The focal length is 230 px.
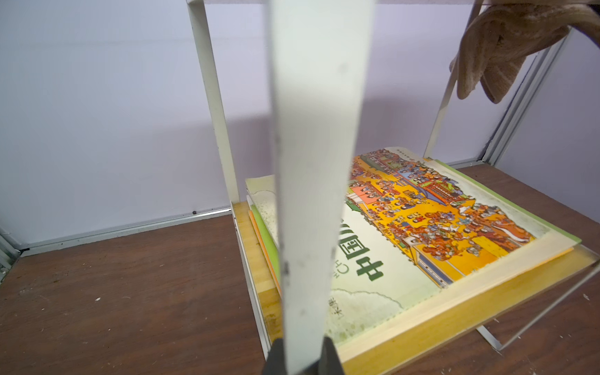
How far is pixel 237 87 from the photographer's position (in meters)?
0.416

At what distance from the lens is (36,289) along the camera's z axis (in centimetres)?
35.6

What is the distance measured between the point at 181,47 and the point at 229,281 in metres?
0.348

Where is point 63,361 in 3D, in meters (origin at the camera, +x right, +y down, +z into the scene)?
(-0.299, 0.205, 0.276)

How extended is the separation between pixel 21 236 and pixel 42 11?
37.4cm

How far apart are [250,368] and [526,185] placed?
75.5 centimetres

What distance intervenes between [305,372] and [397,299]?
0.105 metres

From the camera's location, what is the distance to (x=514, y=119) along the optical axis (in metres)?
0.642

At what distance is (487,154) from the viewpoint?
700 millimetres

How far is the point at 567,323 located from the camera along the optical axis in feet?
1.038

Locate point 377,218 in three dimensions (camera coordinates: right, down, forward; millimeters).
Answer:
(70, 27, 212)

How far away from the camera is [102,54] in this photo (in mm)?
342

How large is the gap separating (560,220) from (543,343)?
340 millimetres

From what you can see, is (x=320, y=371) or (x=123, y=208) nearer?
(x=320, y=371)

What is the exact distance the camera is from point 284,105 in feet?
0.115

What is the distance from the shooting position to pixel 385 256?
17.7 cm

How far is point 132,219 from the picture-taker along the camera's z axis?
476 mm

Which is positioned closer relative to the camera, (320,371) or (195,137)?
(320,371)

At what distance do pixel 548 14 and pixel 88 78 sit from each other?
546 millimetres

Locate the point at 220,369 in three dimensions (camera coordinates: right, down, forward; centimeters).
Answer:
(-9.6, 20.6, 26.8)

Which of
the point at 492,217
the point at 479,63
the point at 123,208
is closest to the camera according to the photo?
the point at 492,217

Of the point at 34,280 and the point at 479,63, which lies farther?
the point at 34,280

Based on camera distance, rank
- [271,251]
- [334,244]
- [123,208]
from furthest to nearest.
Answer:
1. [123,208]
2. [271,251]
3. [334,244]
